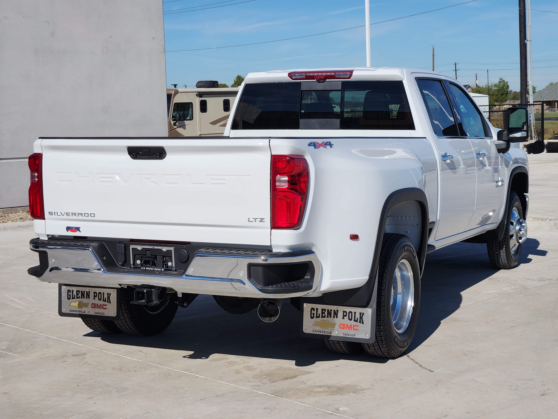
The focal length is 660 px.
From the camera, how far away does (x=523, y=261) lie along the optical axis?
338 inches

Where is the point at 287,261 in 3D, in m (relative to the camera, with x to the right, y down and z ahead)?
(0.05, 0.30, 3.89)

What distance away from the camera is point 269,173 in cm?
387

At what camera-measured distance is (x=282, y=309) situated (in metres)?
6.52

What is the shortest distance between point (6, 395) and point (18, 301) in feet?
9.06

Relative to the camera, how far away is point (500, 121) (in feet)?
136

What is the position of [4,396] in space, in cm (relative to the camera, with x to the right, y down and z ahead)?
(-177, 121, 425)

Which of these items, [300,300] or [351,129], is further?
[351,129]

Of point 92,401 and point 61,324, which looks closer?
point 92,401

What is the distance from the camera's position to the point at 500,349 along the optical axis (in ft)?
16.6

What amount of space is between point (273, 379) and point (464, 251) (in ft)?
18.8

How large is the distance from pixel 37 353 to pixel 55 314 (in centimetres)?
122

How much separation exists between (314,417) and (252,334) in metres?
1.89

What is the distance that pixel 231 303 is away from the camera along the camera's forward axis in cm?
502

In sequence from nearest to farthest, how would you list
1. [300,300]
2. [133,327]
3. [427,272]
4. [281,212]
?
[281,212], [300,300], [133,327], [427,272]

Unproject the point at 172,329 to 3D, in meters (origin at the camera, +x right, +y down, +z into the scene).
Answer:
(-0.95, 1.07, 5.91)

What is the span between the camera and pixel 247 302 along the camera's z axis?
4.93 metres

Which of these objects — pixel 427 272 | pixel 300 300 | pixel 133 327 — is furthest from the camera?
pixel 427 272

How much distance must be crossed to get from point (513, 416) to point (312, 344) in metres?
1.90

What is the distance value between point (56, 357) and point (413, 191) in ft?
9.80

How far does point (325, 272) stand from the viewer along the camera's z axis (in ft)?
13.6

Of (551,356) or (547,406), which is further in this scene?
(551,356)

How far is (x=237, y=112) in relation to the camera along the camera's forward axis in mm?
6668
